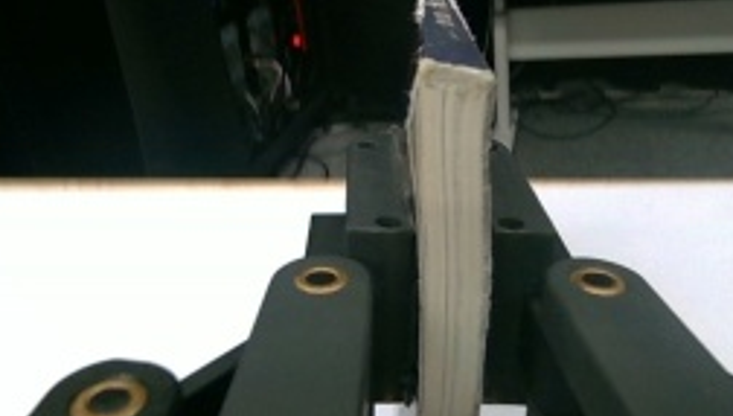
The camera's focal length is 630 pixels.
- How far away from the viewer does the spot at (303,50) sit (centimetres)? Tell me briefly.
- The distance between the lens and the spot at (303,50) is 202.8 cm.
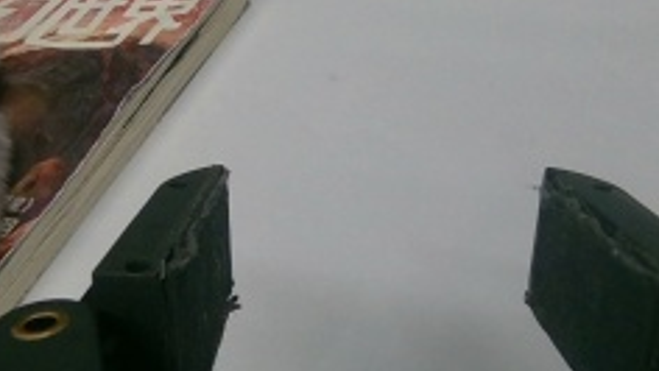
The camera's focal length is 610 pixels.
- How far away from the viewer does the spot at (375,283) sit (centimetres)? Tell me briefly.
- The distance between the lens and the spot at (375,283) is 16.2 cm.
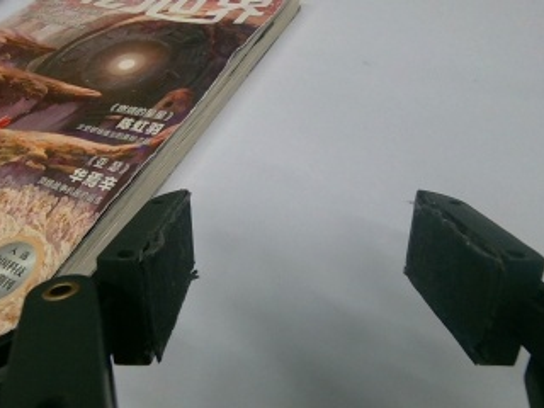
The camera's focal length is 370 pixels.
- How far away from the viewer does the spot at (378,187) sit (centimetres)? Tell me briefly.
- The distance between the lens and the spot at (378,187) is 15.4 cm.
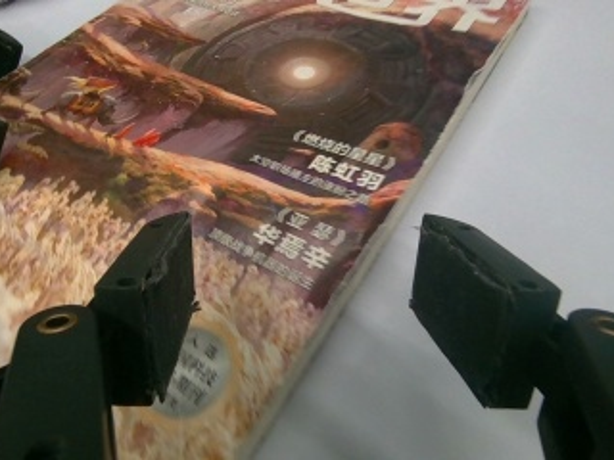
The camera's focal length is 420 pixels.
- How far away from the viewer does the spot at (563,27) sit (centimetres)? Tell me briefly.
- The distance between the lens and the spot at (563,27) is 20.3 cm.
